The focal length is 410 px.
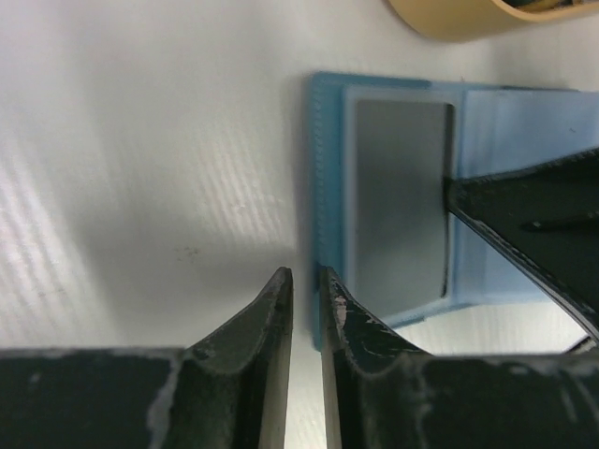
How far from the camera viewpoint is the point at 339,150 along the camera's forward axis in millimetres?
147

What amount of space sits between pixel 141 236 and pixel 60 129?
38 millimetres

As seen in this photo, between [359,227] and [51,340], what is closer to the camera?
[51,340]

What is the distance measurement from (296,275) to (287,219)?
22 millimetres

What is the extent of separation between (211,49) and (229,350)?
0.10 meters

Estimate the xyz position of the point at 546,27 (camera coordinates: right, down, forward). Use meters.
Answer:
(0.119, -0.095, 0.191)

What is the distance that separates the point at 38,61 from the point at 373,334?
0.368 feet

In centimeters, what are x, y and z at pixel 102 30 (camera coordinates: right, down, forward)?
(-5.6, -5.5, 11.5)

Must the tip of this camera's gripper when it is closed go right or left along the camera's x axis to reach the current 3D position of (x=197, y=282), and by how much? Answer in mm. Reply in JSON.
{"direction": "left", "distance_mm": 36}

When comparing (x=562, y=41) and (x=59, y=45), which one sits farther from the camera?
(x=562, y=41)

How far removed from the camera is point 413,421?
30 mm

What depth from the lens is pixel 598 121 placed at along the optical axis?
0.637 ft

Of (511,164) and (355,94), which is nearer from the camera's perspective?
(355,94)

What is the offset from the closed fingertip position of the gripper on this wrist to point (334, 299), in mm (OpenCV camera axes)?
(7, 1, -42)

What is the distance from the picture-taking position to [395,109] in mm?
153

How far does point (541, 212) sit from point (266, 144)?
9.9 cm

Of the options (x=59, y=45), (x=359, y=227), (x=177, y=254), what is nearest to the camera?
(x=59, y=45)

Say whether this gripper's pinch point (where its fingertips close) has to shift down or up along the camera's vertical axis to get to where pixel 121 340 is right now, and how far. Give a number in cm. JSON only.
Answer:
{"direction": "down", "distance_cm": 1.8}

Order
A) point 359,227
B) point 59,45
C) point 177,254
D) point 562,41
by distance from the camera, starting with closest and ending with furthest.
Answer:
point 59,45 → point 177,254 → point 359,227 → point 562,41

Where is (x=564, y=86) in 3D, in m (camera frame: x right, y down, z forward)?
(0.136, -0.071, 0.203)

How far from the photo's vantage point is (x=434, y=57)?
0.17 meters

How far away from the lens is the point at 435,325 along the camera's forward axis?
0.616 feet

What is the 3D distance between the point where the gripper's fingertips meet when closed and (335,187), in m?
0.04

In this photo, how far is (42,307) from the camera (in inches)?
4.69

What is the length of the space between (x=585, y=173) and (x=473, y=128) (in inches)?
1.85

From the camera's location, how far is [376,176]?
0.15 metres

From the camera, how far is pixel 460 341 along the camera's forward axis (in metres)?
0.20
